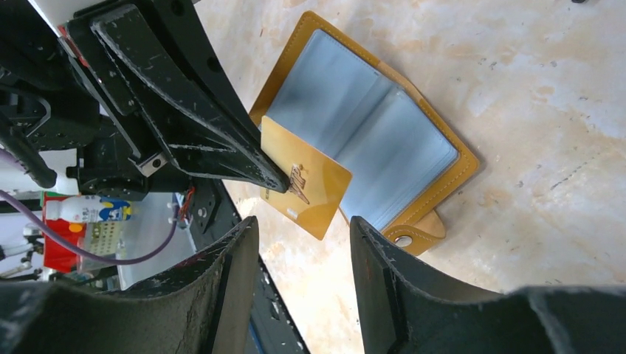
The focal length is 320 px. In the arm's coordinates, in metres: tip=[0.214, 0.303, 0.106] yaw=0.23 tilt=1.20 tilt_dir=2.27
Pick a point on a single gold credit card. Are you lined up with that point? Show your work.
Single gold credit card: pixel (306, 184)
Spot straight below the gripper: (405, 221)
Offset right in the image ≈ -0.018 m
Offset up in the image ≈ 0.021 m
Image right, in the arm's axes = (cos(yaw), sin(yaw)) = (cos(0.23), sin(0.23)) = (0.974, 0.228)
Image up, in the arm's axes = (-sin(yaw), cos(yaw)) = (-0.228, 0.974)
Move = offset right * image right + offset up * image up = -0.018 * (0.974, 0.228) + 0.021 * (-0.228, 0.974) = (-0.022, 0.016) m
New position = tip + move = (0.214, 0.303) + (-0.022, 0.016) = (0.192, 0.319) m
Length of the move = sqrt((-0.022)^2 + 0.016^2) = 0.027 m
Lined up (within 0.02 m)? 0.027 >= 0.02, so no
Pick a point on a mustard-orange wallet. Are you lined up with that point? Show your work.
Mustard-orange wallet: pixel (384, 125)
Spot straight below the gripper: (405, 221)
Offset right in the image ≈ -0.010 m
Offset up in the image ≈ 0.064 m
Image right, in the arm's axes = (cos(yaw), sin(yaw)) = (cos(0.23), sin(0.23)) = (0.974, 0.228)
Image up, in the arm's axes = (-sin(yaw), cos(yaw)) = (-0.228, 0.974)
Move = offset right * image right + offset up * image up = -0.010 * (0.974, 0.228) + 0.064 * (-0.228, 0.974) = (-0.024, 0.060) m
New position = tip + move = (0.214, 0.303) + (-0.024, 0.060) = (0.190, 0.363) m
Length of the move = sqrt((-0.024)^2 + 0.060^2) = 0.065 m
Lined up (within 0.02 m)? 0.065 >= 0.02, so no
